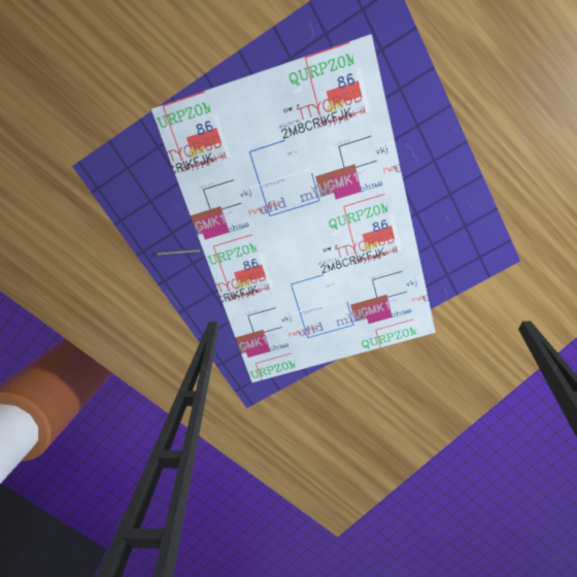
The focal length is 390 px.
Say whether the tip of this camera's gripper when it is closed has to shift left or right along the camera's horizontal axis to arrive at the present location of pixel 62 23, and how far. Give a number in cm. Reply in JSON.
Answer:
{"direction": "left", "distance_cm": 22.7}

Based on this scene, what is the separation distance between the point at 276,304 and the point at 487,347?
0.238 meters

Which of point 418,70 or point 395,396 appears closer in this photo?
point 418,70

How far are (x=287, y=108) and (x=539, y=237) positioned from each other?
28.2 centimetres

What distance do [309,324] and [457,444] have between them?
1204 millimetres

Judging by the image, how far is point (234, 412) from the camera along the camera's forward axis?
0.453 meters

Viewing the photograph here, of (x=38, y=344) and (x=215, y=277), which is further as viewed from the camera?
(x=38, y=344)

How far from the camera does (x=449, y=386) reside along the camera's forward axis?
0.444m

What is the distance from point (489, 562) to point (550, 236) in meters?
1.647

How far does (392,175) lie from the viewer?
380mm

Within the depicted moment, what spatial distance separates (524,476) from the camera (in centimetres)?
139.5

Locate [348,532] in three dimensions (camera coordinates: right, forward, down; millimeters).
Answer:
(226, 1464, 913)

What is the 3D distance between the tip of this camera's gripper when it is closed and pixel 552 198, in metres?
0.356

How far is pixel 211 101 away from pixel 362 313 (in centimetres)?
25.6

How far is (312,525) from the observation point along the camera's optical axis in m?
1.456

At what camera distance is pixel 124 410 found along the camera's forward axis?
1.318 m

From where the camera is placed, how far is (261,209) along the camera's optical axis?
0.389m

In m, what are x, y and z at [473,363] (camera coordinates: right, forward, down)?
(0.206, 0.436, 0.083)

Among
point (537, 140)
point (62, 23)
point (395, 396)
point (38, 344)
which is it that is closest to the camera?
point (62, 23)

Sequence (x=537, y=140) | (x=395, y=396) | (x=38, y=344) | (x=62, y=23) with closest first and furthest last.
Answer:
1. (x=62, y=23)
2. (x=537, y=140)
3. (x=395, y=396)
4. (x=38, y=344)

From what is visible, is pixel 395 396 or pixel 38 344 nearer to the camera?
pixel 395 396

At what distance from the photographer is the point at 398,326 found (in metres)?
0.423

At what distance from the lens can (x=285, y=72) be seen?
13.96 inches

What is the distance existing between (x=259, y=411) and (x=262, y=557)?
4.510 ft

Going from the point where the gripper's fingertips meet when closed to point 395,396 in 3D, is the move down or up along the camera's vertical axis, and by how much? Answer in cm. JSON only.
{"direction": "down", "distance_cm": 11.0}

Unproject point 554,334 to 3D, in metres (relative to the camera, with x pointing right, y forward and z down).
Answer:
(0.291, 0.427, 0.050)

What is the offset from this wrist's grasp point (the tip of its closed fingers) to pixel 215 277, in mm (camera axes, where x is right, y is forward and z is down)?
(-104, 270, -24)
